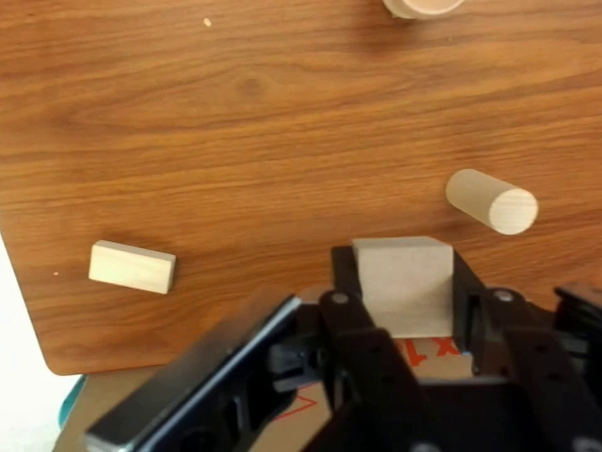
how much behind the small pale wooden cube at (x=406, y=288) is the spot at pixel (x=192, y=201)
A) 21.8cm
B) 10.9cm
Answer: A) 21.8cm
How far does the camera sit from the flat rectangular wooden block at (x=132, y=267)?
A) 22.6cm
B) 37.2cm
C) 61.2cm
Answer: B) 37.2cm
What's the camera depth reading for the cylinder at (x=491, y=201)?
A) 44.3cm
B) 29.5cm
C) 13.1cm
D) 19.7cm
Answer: B) 29.5cm
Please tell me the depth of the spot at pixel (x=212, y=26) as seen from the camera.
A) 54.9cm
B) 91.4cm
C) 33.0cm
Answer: C) 33.0cm
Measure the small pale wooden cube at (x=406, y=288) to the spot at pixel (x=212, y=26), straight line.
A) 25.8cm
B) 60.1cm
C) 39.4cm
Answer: A) 25.8cm
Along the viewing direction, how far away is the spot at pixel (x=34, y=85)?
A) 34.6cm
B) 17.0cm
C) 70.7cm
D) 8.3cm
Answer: A) 34.6cm
